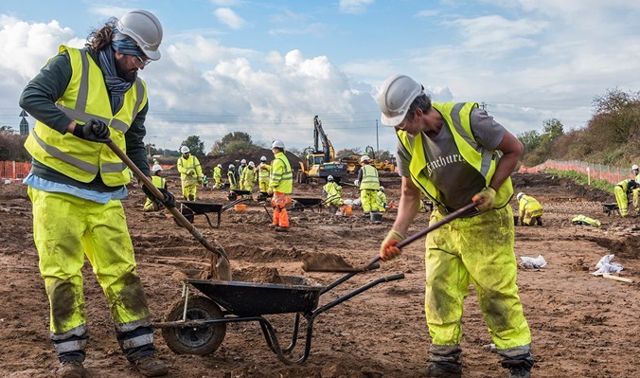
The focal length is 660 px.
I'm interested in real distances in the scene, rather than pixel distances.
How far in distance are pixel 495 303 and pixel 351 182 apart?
107 ft

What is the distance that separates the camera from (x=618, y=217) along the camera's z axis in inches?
776

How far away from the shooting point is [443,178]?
403cm

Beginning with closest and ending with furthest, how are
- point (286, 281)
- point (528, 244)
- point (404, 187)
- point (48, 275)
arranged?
1. point (48, 275)
2. point (404, 187)
3. point (286, 281)
4. point (528, 244)

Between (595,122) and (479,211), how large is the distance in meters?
46.8

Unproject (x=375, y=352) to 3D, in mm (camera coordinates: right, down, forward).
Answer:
(404, 1195, 4804)

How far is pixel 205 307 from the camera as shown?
4.37 meters

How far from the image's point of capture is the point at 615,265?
349 inches

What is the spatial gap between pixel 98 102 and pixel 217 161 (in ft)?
177

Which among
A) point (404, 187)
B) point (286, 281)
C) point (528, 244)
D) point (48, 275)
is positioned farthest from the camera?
point (528, 244)

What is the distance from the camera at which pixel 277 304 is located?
165 inches

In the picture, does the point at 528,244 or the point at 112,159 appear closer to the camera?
the point at 112,159

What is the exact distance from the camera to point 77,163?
3.79 m

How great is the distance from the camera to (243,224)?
15146mm

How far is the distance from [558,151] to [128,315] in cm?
6497

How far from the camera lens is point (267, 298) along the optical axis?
4148 millimetres

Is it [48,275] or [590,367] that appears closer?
[48,275]

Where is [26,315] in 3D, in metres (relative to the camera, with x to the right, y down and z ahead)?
(-2.31, 1.00, 5.19)

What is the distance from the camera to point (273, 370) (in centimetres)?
418

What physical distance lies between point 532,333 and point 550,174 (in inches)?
1769

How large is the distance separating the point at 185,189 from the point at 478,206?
15956mm

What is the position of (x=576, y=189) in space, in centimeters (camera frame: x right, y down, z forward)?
(1312, 0, 3376)

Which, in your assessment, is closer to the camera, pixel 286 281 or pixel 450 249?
pixel 450 249
